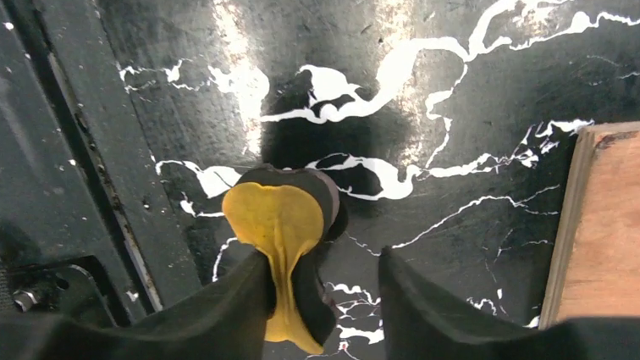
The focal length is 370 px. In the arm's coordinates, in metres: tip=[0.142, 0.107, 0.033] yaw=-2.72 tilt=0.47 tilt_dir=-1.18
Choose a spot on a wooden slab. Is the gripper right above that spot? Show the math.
Wooden slab: at (620, 260)
Going straight down, the gripper lands at: (310, 247)
Error right in the picture ~ 0.141 m
Error up in the picture ~ -0.014 m
Picture right, in the arm's axes = (cos(yaw), sin(yaw)) = (cos(-2.72), sin(-2.72)) = (-0.912, -0.409)
Picture up, in the arm's axes = (-sin(yaw), cos(yaw)) = (0.409, -0.912)
Move = error right * picture right + error up * picture up = 0.141 * (-0.912, -0.409) + (-0.014) * (0.409, -0.912) = (-0.134, -0.045) m
Goal = tip + move = (0.142, 0.107) + (-0.134, -0.045) = (0.008, 0.062) m
Distance to move = sqrt((-0.134)**2 + (-0.045)**2) = 0.141 m
Lined up (within 0.02 m)? 0.141 >= 0.02, so no
